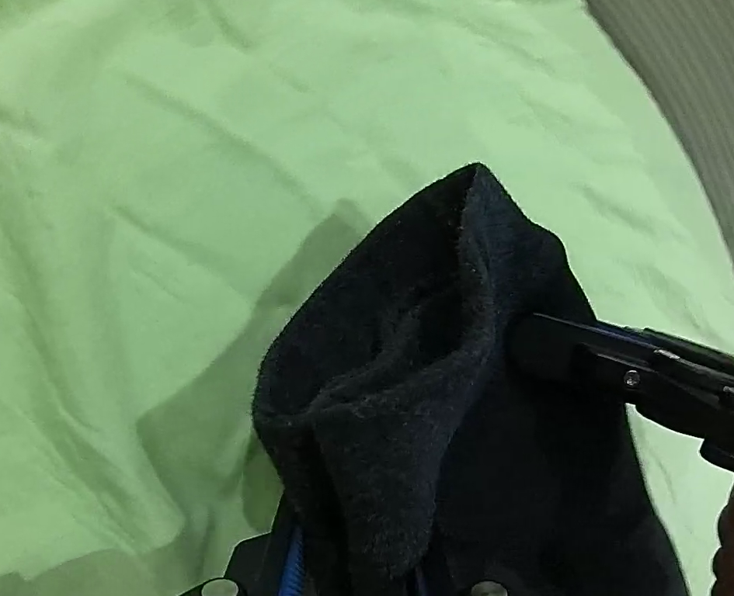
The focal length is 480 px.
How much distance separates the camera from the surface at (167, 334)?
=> Approximately 13.7 centimeters
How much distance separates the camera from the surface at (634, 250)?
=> Approximately 28.9 centimeters
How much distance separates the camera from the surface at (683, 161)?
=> Approximately 37.0 centimeters
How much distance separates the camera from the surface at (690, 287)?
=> Approximately 33.0 centimeters
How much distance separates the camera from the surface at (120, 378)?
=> Approximately 12.7 centimeters
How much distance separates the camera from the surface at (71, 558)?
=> Approximately 10.4 centimeters
